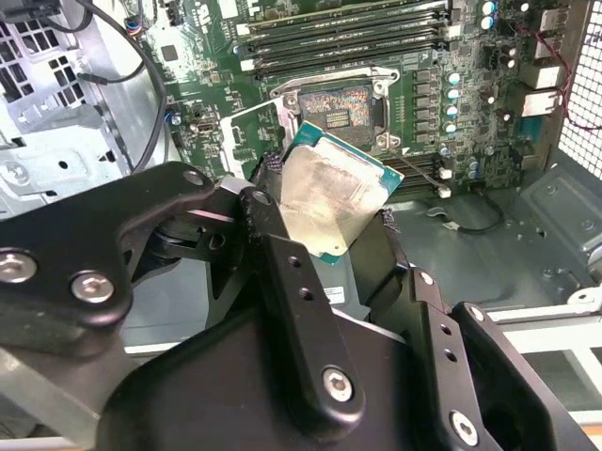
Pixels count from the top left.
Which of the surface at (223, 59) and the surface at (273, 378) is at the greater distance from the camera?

The surface at (223, 59)

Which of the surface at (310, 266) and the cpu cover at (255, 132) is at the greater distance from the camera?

The cpu cover at (255, 132)

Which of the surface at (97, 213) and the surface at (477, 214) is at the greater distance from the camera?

The surface at (477, 214)

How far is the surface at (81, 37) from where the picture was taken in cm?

29.1 centimetres

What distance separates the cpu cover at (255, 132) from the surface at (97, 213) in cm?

25.7 centimetres

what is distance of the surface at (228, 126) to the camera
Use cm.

27.0 centimetres

